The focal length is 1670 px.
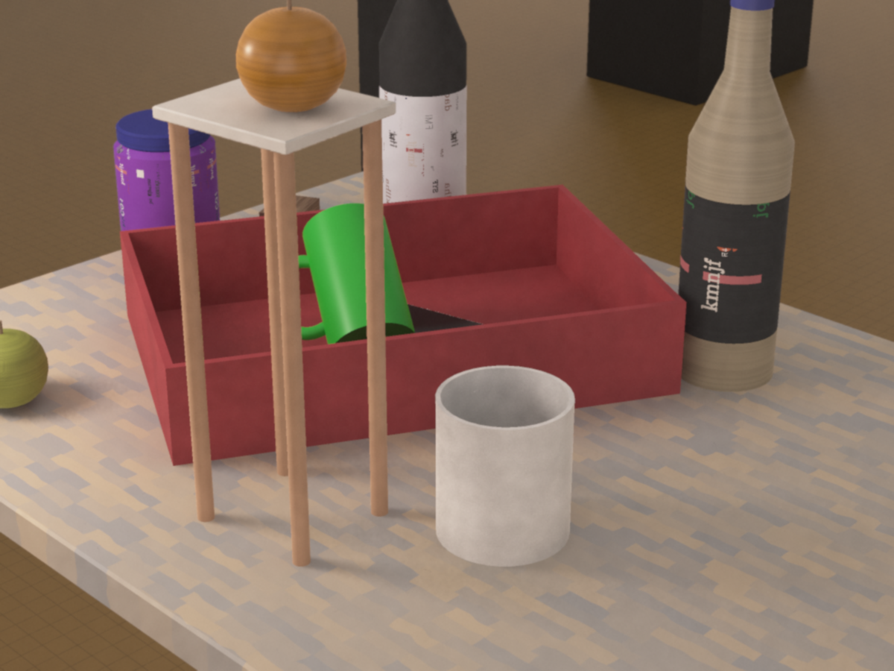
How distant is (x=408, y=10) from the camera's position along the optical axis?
140.6 centimetres

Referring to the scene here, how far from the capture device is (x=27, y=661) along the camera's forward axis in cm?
215.6

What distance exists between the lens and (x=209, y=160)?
1417mm

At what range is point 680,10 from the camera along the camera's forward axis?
13.919 feet

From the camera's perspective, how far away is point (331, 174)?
12.569 ft

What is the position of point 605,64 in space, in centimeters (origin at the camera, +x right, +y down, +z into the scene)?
(42.5, -72.7, 447.6)

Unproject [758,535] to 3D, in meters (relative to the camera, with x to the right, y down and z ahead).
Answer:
(0.200, 0.128, 1.070)

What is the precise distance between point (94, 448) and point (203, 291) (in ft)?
0.792

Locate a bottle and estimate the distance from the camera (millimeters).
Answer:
(736, 215), 1192 millimeters

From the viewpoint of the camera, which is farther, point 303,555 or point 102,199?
point 102,199

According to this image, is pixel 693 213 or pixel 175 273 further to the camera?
pixel 175 273

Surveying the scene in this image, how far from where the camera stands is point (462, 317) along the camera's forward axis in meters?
1.365

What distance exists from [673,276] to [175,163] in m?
0.593

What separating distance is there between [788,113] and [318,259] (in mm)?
3172

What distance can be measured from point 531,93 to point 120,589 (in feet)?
11.463

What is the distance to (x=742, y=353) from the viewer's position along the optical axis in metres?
1.239

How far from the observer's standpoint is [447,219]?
4.652 ft

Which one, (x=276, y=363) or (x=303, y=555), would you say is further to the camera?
(x=276, y=363)
